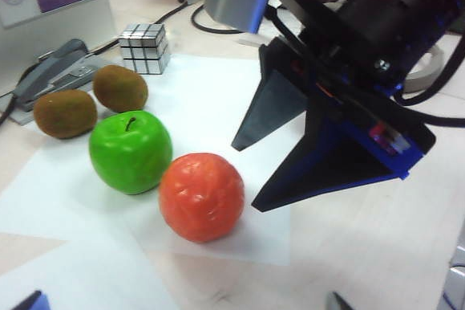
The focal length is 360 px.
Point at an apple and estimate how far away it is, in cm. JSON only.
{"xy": [130, 145], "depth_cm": 33.0}
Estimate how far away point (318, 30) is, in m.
0.21
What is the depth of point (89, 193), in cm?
37.7
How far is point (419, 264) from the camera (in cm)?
29.7
